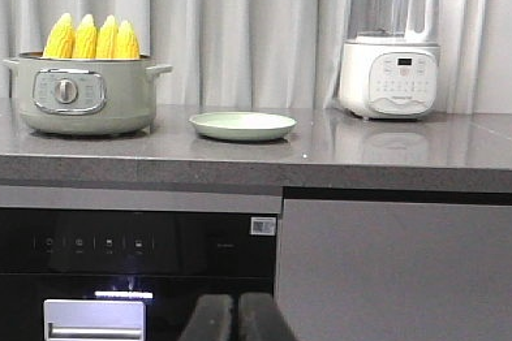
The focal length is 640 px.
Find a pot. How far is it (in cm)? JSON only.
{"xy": [65, 96], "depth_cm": 105.6}
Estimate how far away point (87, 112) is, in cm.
107.1
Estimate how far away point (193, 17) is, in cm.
153.1
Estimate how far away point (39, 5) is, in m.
1.548
